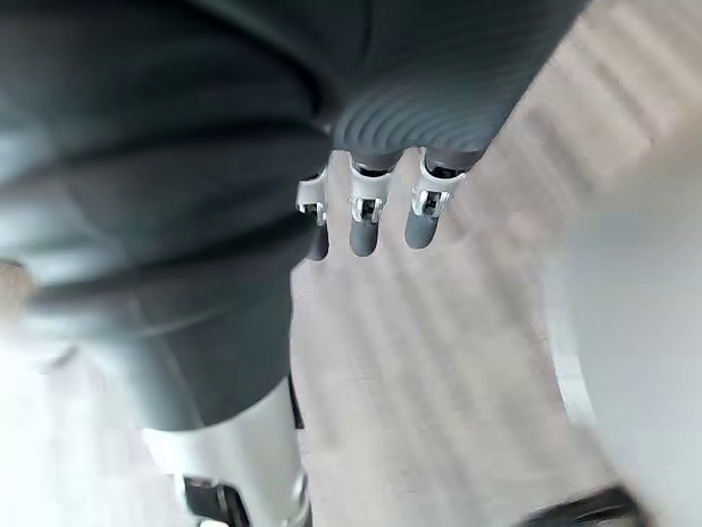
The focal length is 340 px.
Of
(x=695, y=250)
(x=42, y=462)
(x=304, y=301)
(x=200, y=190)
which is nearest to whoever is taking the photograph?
(x=200, y=190)

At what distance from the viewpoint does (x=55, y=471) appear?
2.860ft

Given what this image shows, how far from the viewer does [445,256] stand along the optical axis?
64.8 centimetres

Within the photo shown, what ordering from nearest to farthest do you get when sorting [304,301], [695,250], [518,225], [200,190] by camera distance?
1. [200,190]
2. [695,250]
3. [518,225]
4. [304,301]

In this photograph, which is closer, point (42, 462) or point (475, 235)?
point (475, 235)

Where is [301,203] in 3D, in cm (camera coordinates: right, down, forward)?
(-2.1, -2.5, 14.3)

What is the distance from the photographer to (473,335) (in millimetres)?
604

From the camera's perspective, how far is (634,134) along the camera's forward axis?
1.930 feet

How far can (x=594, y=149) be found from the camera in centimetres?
60.2

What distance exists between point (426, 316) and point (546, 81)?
48.0 cm

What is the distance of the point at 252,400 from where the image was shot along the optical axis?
2.37 inches

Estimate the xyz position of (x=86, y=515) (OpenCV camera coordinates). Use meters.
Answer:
(-0.666, 0.635, 0.803)

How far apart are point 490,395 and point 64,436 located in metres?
1.093

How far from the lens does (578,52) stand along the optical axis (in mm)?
648

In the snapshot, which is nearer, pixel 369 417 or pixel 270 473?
pixel 270 473

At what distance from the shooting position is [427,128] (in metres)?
0.083

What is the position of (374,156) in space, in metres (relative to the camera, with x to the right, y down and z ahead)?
(0.008, -0.039, 0.128)

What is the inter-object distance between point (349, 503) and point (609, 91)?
0.861 metres

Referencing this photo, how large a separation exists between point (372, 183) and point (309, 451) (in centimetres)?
65.5

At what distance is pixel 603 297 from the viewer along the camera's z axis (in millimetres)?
213

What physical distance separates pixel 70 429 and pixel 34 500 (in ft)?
0.797

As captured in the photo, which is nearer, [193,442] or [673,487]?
[193,442]

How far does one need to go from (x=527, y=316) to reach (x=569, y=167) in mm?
264
